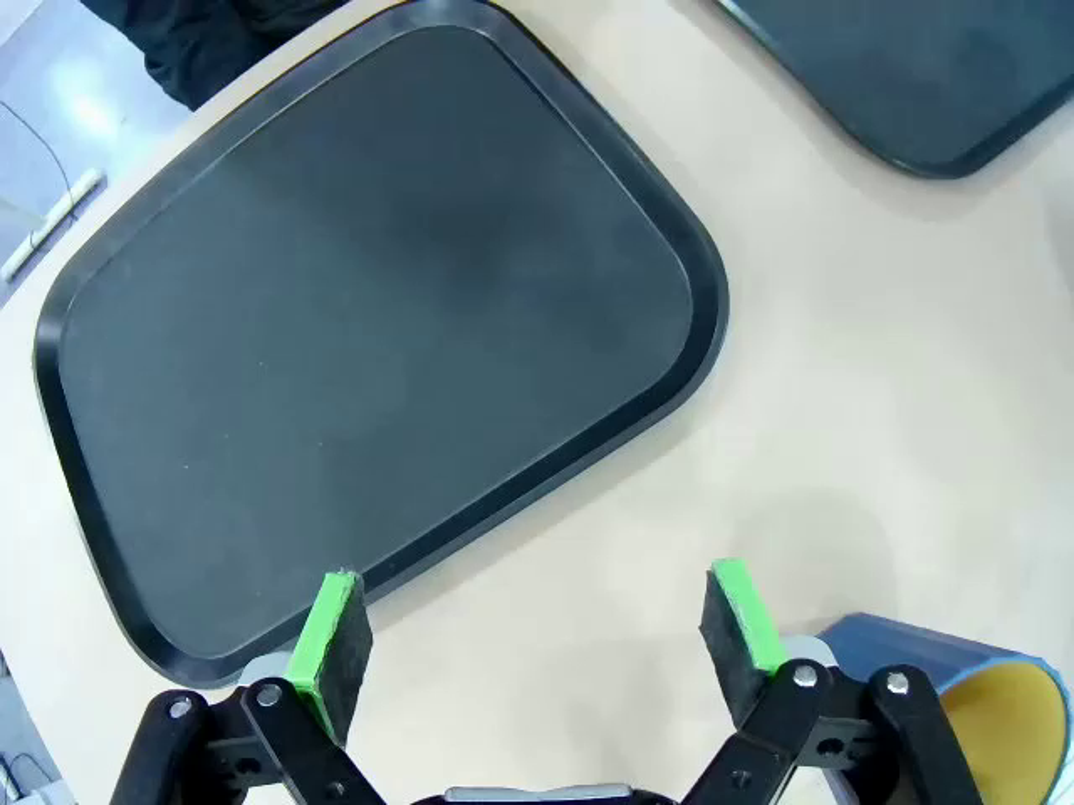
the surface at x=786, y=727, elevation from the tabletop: 0.17 m
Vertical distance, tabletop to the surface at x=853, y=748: 0.16 m
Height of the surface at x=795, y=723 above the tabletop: 0.17 m
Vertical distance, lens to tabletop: 0.25 m
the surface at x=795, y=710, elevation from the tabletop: 0.16 m
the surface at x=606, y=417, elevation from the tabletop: 0.00 m
